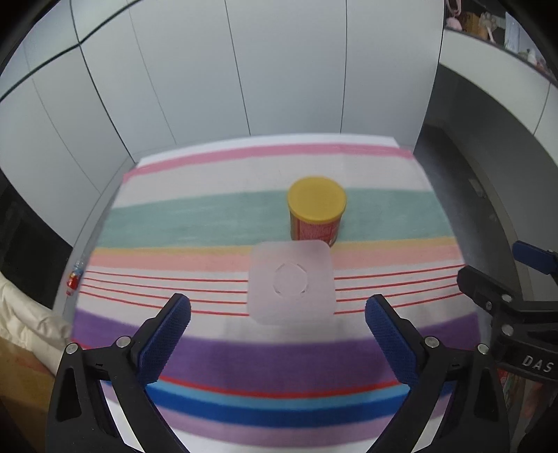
Does the surface at (214, 366) sit beyond the 3in mark from the camera? Reply YES or NO. YES.
When you look at this photo, can you tell me which of the two, the surface at (96, 228) or the cylindrical red can at pixel (315, 217), is positioned farther away from the camera that took it? My answer is the surface at (96, 228).
Estimate depth: the frosted translucent square container at pixel (291, 280). Give it in inches. Close to 7.5in.
Is it the surface at (193, 325) or the surface at (370, 217) that's farther from the camera? The surface at (370, 217), it's more distant.
How far from the camera would you say the surface at (159, 397) is (inches)? Roughly 5.9in from the viewpoint.
Estimate depth: the surface at (315, 110). Give it in inches. It's 34.5in away.
